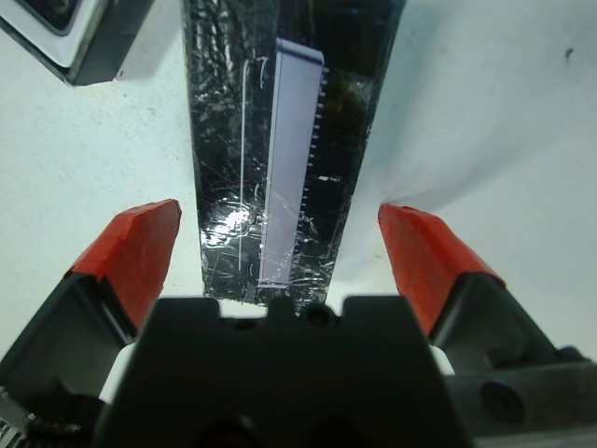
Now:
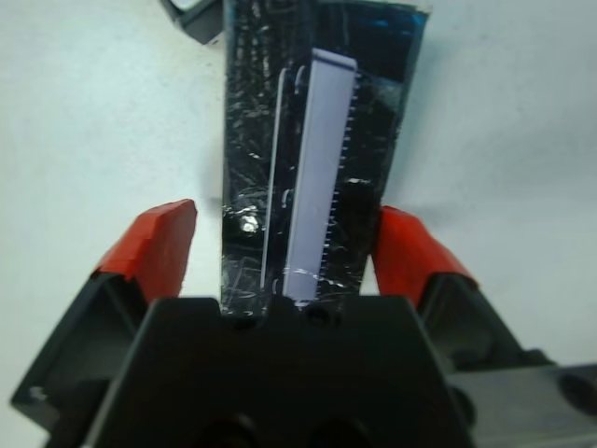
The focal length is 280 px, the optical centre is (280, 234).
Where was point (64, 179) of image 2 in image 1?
[63, 216]
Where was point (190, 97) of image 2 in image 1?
[125, 127]
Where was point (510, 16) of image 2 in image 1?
out of view
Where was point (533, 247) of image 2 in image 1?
[502, 196]
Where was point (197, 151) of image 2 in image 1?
[148, 172]
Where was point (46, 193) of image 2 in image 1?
[55, 229]
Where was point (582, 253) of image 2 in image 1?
[566, 192]
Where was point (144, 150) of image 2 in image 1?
[108, 181]
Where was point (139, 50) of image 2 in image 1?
[71, 97]
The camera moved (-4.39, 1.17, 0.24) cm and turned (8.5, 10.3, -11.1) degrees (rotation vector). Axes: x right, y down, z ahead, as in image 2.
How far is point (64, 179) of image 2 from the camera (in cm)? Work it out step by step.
In image 1: (63, 216)
Lens distortion: small
With the camera's turn undone = (63, 216) rotated by (-8.5, -10.3, 11.1) degrees = (-23, 204)
Shift in x = -23 - 64 = -87 px
Pixels from centre = -23 - 280 = -303 px
Depth = (focal length * move right - pixels from centre * move ahead) / shift = (280 * (-4.39) - (-303) * 0.24) / (-87) = (-1229.2 - (-72.72)) / (-87) = -1156.48 / (-87) = 13.3 cm
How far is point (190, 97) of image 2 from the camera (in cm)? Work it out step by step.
In image 1: (125, 127)
Lens distortion: small
With the camera's turn undone = (125, 127) rotated by (-8.5, -10.3, 11.1) degrees = (85, 129)
Shift in x = 85 - 190 = -105 px
Pixels from centre = 85 - 280 = -195 px
Depth = (focal length * move right - pixels from centre * move ahead) / shift = (280 * (-4.39) - (-195) * 0.24) / (-105) = (-1229.2 - (-46.8)) / (-105) = -1182.4 / (-105) = 11.3 cm
